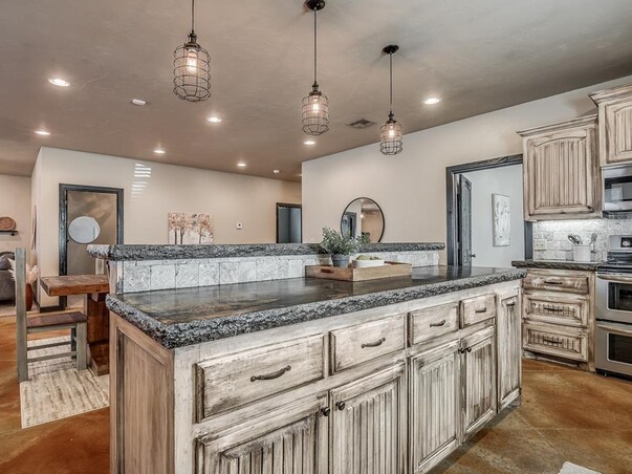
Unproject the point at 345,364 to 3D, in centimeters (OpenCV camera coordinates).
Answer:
(11, 48, 134)

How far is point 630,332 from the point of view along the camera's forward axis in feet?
9.61

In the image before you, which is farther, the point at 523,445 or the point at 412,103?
the point at 412,103

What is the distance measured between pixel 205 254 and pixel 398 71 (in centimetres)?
247

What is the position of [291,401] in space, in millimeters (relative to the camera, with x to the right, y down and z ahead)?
(-80, 538, 1170)

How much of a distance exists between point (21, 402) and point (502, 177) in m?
6.54

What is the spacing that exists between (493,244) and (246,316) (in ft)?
17.8

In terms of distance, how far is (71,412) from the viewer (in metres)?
2.47

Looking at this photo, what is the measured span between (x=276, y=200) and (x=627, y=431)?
7370mm

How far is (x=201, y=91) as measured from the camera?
327cm

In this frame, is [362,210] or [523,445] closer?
[523,445]

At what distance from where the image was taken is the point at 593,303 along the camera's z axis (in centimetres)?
316

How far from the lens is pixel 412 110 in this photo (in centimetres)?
409

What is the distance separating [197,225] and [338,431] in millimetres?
6639

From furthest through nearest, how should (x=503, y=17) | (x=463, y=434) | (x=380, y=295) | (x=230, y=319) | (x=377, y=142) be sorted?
(x=377, y=142) > (x=503, y=17) > (x=463, y=434) > (x=380, y=295) > (x=230, y=319)

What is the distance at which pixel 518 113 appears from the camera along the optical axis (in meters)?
3.95

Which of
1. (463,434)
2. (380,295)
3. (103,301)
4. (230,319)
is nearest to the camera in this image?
(230,319)

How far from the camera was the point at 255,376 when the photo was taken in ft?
3.53

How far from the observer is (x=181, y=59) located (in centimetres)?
186

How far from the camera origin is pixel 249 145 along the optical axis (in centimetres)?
557

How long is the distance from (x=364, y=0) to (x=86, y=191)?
227 inches

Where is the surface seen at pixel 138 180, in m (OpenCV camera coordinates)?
(-3.33, -1.05, 6.63)

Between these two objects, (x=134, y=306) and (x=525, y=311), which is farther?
(x=525, y=311)
